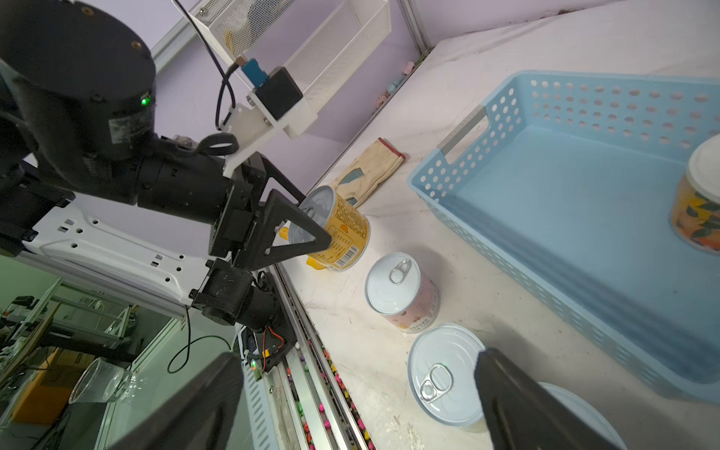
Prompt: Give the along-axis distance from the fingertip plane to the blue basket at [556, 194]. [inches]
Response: Approx. 8.9 in.

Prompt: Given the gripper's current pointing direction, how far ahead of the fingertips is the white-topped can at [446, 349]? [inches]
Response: 3.8 in.

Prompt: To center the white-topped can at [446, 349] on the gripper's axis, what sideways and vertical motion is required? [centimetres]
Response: It's 8.2 cm to the right and 11.5 cm down in the gripper's frame.

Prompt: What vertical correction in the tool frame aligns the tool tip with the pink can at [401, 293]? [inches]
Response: The gripper's vertical error to the pink can at [401, 293], expressed in its own frame, is 4.4 in down.

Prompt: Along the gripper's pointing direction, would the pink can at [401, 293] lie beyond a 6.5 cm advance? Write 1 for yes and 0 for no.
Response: 1

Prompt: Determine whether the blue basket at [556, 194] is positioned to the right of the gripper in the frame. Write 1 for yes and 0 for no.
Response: 1

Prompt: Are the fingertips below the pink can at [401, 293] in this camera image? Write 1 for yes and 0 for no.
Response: 1.

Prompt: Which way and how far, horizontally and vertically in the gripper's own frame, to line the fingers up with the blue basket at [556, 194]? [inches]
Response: To line the gripper up with the blue basket at [556, 194] in its own frame, it should move 9.5 in to the right and 0.9 in down.

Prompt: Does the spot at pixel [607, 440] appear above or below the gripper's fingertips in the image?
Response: The spot at pixel [607, 440] appears below the gripper's fingertips in the image.

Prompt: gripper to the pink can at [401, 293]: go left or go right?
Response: I'd say right.

